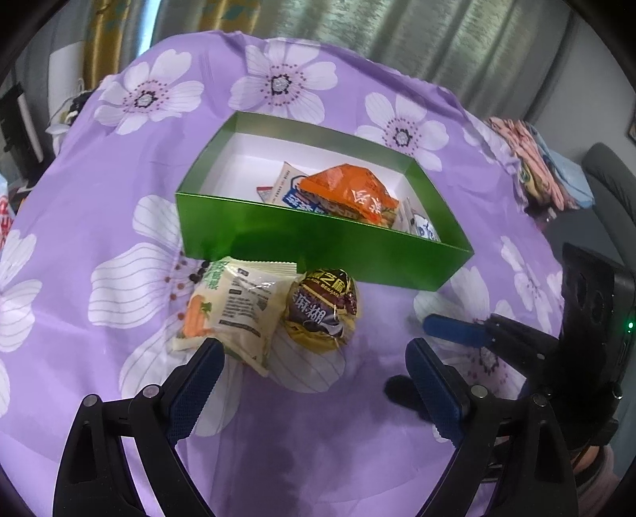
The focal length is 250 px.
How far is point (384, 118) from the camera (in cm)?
46.0
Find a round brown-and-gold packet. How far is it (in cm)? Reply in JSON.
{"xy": [322, 310], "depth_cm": 15.2}
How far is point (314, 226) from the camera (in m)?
0.17
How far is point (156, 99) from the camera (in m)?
0.33
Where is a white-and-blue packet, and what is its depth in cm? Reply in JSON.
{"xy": [287, 191], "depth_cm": 23.1}
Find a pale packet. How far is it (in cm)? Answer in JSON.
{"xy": [234, 310], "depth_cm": 15.0}
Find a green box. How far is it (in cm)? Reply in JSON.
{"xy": [318, 246], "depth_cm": 19.2}
